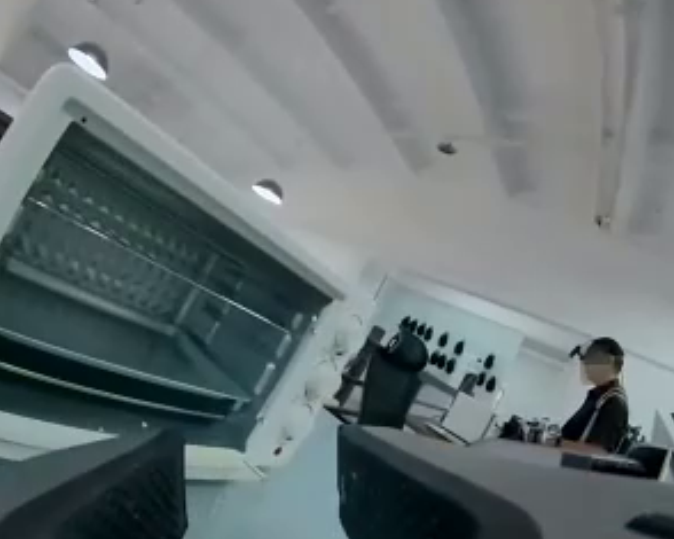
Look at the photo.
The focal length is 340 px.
[INFO] excess range of point <521, 186> relative to point <237, 342>: 375cm
[INFO] farther from camera (point <184, 251> vs point <198, 24>): point <198, 24>
[INFO] d(point <521, 186>, point <237, 342>): 462cm
[INFO] point <193, 310> distance from lens: 53cm
[INFO] point <477, 5>/point <526, 186> farther from lens: point <526, 186>
